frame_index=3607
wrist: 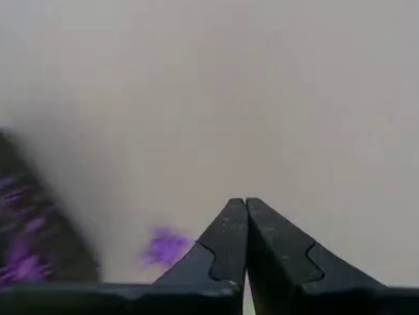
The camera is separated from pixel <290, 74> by 0.169 metres.
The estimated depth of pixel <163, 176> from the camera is 0.179 metres.
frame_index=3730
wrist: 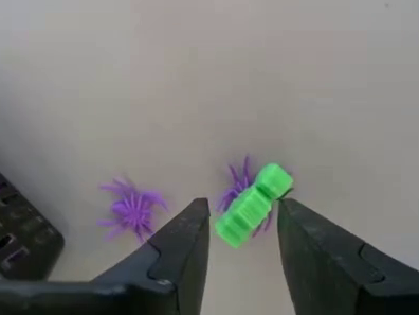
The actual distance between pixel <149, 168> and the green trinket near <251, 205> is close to 0.051 metres.
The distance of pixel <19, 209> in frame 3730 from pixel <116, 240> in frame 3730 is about 0.045 metres.
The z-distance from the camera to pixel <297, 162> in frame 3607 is 0.180 metres.
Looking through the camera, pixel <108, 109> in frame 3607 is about 0.169 metres away.
